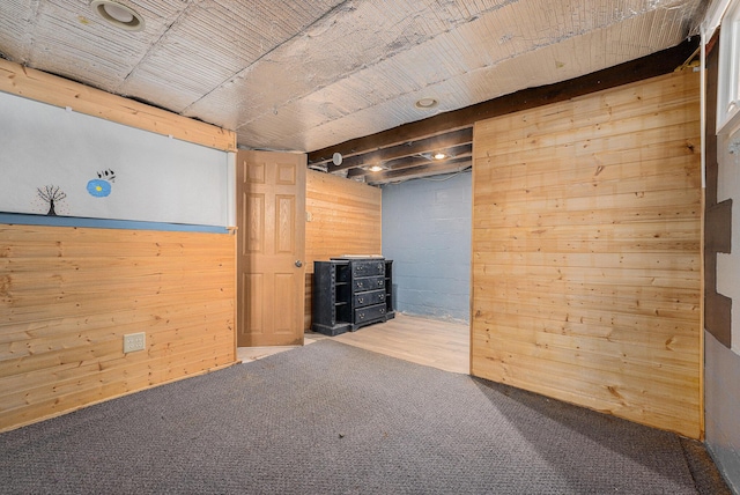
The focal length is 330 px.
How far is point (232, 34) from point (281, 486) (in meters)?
2.24

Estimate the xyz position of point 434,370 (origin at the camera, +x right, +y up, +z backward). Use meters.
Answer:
(0.56, -1.08, -2.86)

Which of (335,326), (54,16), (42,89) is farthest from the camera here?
(335,326)

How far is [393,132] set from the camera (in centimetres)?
321

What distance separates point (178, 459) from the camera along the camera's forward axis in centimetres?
162

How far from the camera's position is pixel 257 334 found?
3.54 m

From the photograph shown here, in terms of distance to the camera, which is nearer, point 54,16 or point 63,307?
point 54,16

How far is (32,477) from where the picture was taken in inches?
58.5

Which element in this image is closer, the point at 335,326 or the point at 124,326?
the point at 124,326

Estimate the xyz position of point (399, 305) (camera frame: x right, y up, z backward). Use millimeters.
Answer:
(490, -970, -5426)

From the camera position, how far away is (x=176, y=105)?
2.56 meters

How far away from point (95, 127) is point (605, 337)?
365 centimetres

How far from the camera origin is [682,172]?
6.07 ft

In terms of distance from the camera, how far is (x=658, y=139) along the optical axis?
1.92 m

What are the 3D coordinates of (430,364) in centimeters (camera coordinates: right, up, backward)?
(56, -108, -302)

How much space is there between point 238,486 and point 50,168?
86.2 inches

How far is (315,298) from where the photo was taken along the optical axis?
4.37m

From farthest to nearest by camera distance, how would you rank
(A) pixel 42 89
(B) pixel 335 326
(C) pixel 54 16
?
(B) pixel 335 326 → (A) pixel 42 89 → (C) pixel 54 16

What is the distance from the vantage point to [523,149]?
2.43 metres

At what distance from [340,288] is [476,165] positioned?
8.28 ft

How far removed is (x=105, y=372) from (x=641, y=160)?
3.75 m

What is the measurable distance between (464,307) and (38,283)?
441 centimetres

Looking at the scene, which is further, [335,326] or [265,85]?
[335,326]
